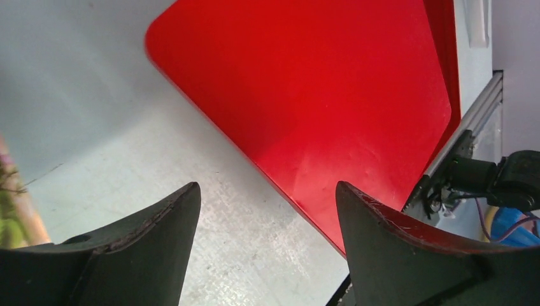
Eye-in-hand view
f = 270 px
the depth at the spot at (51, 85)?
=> 0.148 m
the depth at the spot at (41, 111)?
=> 0.147 m
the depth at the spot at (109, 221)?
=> 0.176 m
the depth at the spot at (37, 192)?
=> 0.151 m
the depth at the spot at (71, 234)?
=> 0.165 m
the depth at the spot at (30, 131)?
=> 0.145 m
